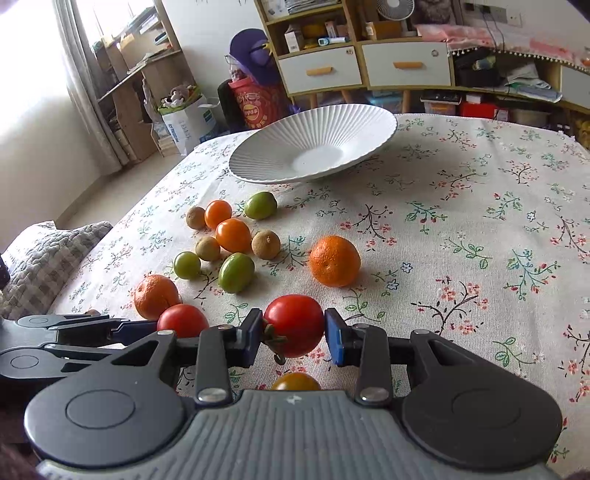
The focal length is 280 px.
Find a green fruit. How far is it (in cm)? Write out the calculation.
Location: (236, 272)
Opposite edges: (221, 287), (250, 258)
Apparent size = √((250 − 221)² + (287 − 258)²) = 41 px
Actual size ≈ 3.4 cm
Distance = focal length × actual size / apparent size = 280 × 3.4 / 41 = 23.2 cm
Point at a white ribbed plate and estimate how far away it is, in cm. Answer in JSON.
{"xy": [318, 142], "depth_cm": 35.2}
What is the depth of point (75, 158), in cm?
164.4
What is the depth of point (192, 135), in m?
1.499
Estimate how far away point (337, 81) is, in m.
1.020
